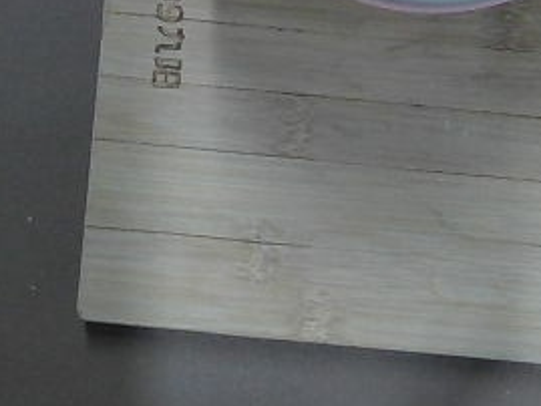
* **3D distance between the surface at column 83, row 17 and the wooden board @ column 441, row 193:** 14.3cm
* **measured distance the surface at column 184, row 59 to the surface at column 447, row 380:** 15.0cm
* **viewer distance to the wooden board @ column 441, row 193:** 32.4cm
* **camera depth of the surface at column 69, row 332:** 34.5cm
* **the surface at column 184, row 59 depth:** 32.2cm
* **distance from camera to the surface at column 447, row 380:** 34.2cm
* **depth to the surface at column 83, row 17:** 33.6cm
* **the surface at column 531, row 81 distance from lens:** 32.0cm
